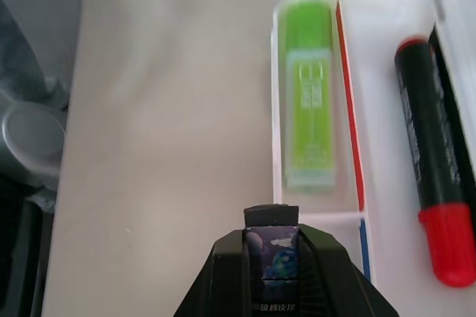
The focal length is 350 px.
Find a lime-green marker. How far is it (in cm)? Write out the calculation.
Position in the image: (309, 134)
Opposite edges: (286, 97), (331, 95)
Size in the image = sqrt((331 - 286)^2 + (97 - 95)^2) = 45 px
Real size ≈ 2.3 cm
Distance = focal length * real size / size in the image = 350 * 2.3 / 45 = 17.9 cm
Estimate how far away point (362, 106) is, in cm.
17.9
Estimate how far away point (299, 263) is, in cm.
8.8
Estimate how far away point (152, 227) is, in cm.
17.7
